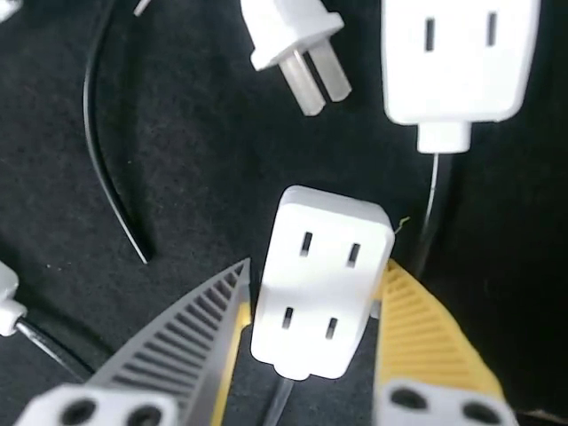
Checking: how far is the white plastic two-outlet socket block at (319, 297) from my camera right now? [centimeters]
11 cm.

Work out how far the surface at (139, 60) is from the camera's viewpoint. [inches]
It's 4 in away.

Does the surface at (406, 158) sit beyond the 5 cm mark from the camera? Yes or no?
Yes

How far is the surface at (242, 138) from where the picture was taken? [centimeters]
Close to 11 cm.

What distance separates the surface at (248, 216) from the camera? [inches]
Close to 5 in.

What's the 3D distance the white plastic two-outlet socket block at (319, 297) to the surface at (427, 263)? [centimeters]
Approximately 3 cm.

